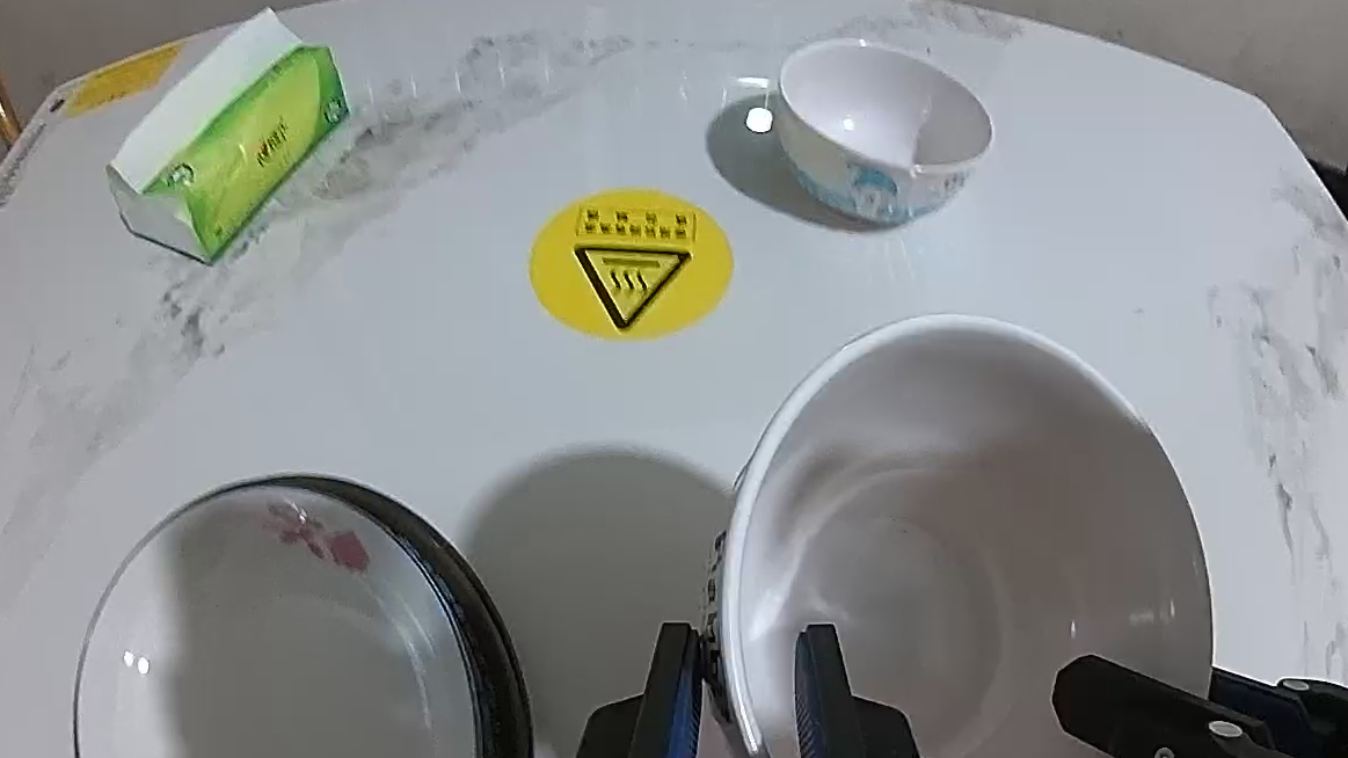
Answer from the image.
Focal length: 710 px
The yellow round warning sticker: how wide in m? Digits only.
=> 0.099
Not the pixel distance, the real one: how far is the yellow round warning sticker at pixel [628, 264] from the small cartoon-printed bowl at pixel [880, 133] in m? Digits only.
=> 0.179
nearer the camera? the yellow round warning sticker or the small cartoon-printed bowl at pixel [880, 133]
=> yellow round warning sticker
